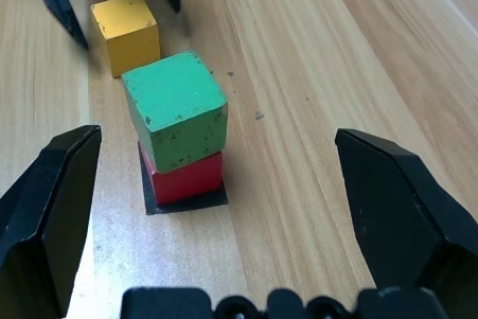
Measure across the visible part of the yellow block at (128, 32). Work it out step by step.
Real span ≈ 3.9 cm
Opposite edges: (102, 42), (156, 23)
Span in pixels = sqrt((156 - 102)^2 + (42 - 23)^2) = 57 px
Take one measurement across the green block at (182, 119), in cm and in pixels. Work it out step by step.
Real span ≈ 5.4 cm
Opposite edges: (161, 60), (197, 159)
Span in pixels = sqrt((197 - 161)^2 + (159 - 60)^2) = 105 px
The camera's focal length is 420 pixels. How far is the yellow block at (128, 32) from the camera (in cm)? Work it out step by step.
Depth = focal length * real span / span in pixels = 420 * 3.9 / 57 = 28.7 cm
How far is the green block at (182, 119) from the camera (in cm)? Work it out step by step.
Depth = focal length * real span / span in pixels = 420 * 5.4 / 105 = 21.6 cm
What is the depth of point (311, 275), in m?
0.219
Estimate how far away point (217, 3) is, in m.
0.363
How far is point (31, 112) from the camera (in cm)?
29.5
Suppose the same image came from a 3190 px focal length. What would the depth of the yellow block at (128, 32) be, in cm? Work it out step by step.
Depth = focal length * real span / span in pixels = 3190 * 3.9 / 57 = 218.3 cm
